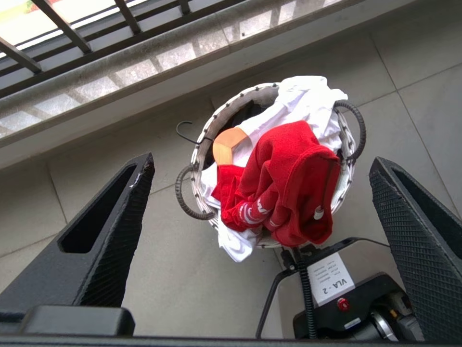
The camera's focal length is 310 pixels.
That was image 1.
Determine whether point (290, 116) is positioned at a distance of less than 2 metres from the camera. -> yes
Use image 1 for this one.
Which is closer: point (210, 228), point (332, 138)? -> point (332, 138)
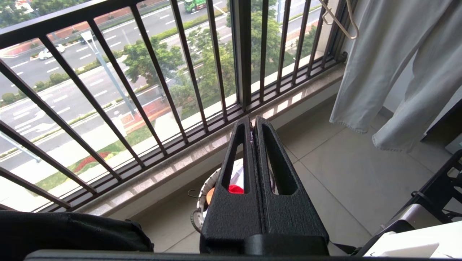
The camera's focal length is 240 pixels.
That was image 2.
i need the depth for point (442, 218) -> approximately 0.49 metres
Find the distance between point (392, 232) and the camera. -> approximately 0.46 metres
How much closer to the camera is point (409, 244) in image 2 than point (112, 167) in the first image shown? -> 0.75 metres
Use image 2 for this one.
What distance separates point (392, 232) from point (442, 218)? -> approximately 0.13 metres
